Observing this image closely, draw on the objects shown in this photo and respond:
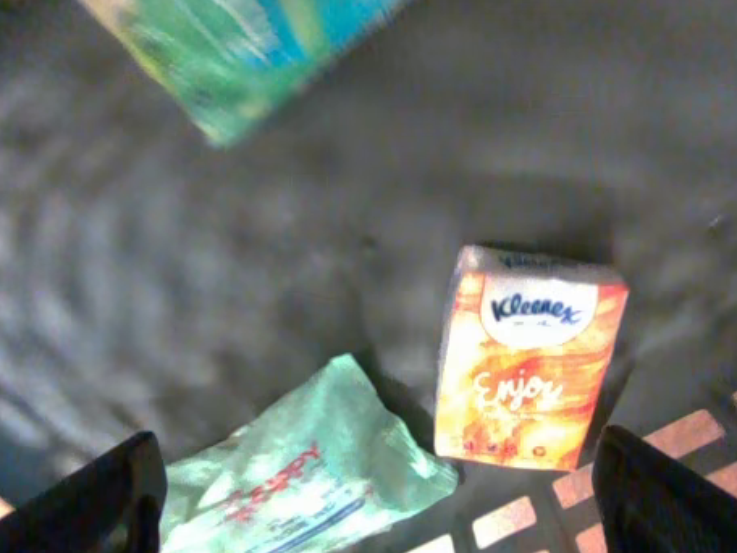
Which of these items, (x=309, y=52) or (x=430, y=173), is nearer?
(x=309, y=52)

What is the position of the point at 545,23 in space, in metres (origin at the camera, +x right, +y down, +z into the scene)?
(0.053, -0.075, 0.153)

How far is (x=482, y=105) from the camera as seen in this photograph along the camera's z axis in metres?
0.16

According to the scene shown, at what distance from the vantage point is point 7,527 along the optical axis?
0.06 m

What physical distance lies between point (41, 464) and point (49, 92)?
0.502ft

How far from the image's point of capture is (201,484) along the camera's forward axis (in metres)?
0.20

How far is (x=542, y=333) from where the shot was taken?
16.6cm

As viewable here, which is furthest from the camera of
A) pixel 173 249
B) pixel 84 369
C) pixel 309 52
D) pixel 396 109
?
pixel 84 369

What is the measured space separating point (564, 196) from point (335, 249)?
0.08m

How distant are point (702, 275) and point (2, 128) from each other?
24.0 cm

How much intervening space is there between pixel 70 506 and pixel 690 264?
0.19m

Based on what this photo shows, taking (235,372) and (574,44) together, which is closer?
(574,44)

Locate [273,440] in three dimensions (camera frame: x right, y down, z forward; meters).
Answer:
(-0.033, 0.058, 0.187)

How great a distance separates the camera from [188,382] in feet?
0.68

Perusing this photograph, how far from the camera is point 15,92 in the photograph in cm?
16.2

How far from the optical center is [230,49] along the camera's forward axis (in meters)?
0.14

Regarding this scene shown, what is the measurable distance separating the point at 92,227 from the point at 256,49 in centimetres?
9.1

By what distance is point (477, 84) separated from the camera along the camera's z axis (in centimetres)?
16.0

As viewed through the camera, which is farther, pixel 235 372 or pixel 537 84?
pixel 235 372

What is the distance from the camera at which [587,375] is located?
0.17 meters

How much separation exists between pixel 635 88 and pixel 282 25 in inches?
4.26

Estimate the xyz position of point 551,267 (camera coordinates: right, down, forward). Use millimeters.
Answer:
(61, -3, 172)

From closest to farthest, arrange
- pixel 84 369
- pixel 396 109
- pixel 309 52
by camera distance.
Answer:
pixel 309 52 → pixel 396 109 → pixel 84 369
